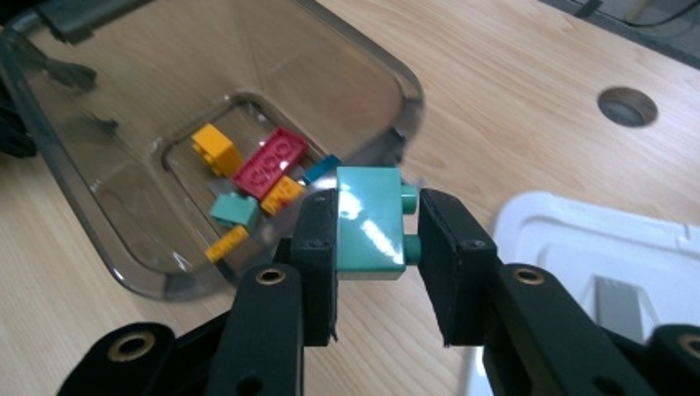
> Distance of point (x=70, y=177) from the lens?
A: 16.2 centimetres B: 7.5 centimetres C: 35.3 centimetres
A
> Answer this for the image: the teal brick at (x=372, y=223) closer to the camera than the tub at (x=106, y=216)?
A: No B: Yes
B
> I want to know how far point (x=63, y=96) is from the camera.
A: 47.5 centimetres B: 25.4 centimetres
B
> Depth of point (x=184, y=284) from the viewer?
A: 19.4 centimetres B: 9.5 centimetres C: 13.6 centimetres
C
